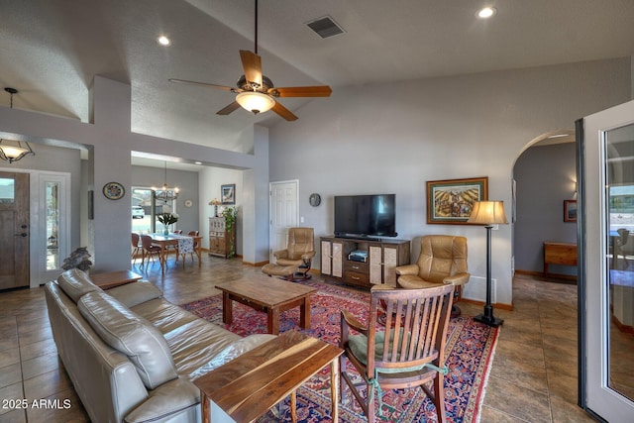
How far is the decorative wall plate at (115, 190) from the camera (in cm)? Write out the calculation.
Endpoints: (102, 190), (125, 190)
Real size ≈ 35.5 cm
Size in pixels = 125 - 102 = 23 px
Focal length ≈ 260 px
Distance = focal length · real size / size in pixels = 260 · 35.5 / 23 = 401.3 cm
